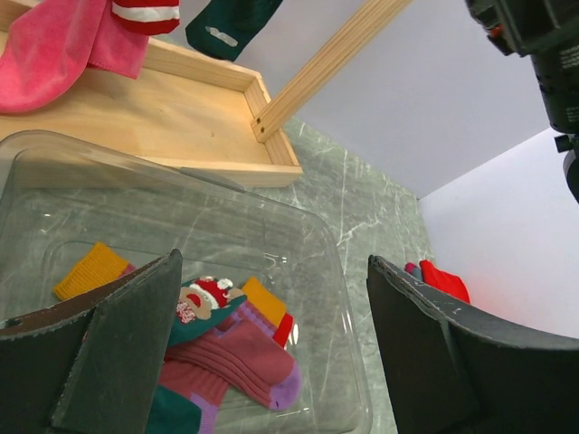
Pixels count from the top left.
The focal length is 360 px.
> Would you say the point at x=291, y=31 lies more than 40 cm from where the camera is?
yes
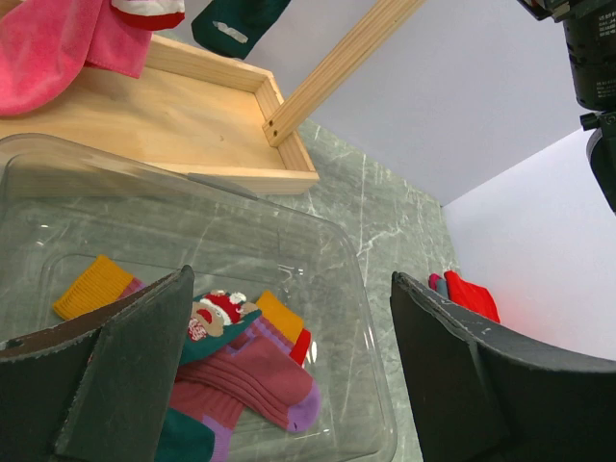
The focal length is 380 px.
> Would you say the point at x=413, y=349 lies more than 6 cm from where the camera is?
yes
